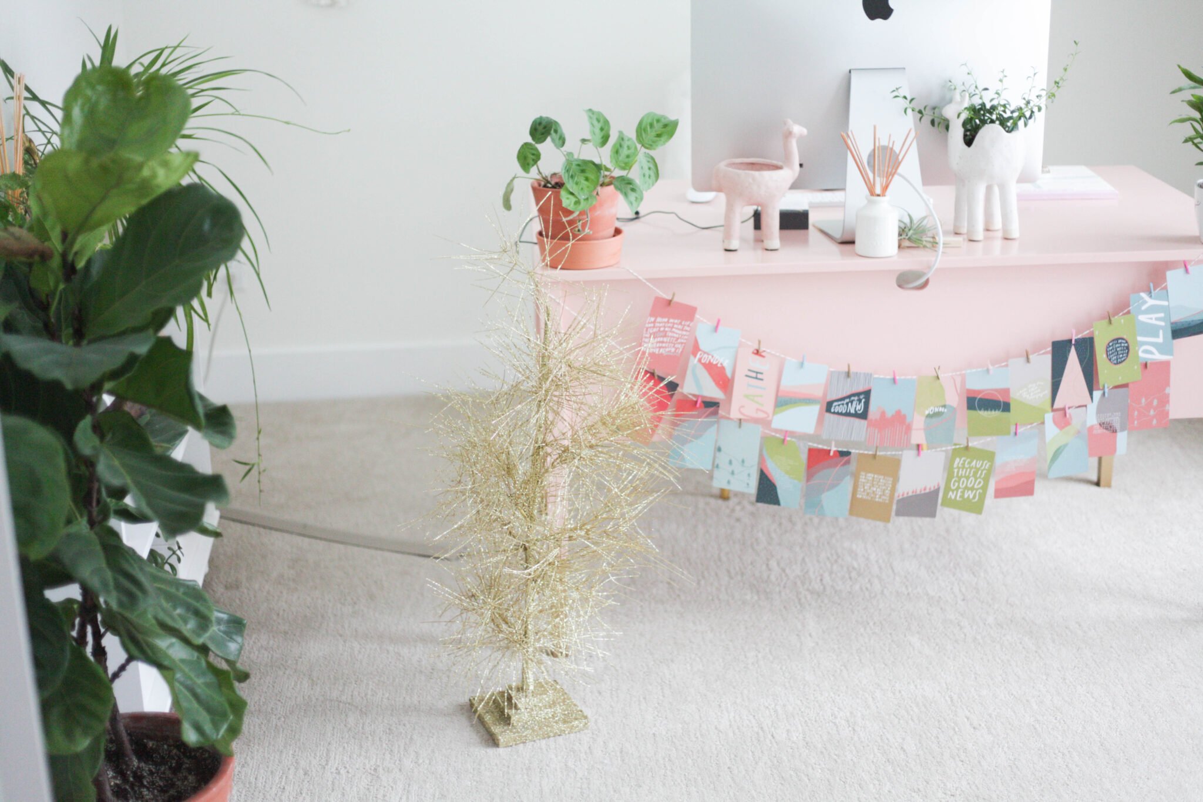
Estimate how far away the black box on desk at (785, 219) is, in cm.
205.5
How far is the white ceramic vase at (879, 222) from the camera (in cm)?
187.1
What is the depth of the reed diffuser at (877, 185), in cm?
187.6
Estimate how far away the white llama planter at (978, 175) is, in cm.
193.5
